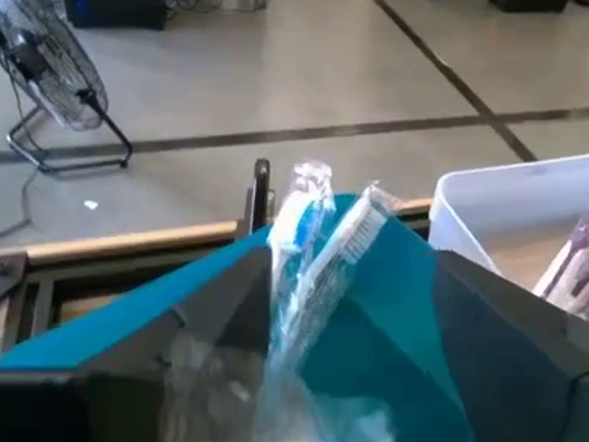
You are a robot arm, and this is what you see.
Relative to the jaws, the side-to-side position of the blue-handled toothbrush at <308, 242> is 1 centimetre to the left.
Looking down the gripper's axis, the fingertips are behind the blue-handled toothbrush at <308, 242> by 10 centimetres.
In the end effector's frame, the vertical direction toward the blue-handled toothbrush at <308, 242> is down.
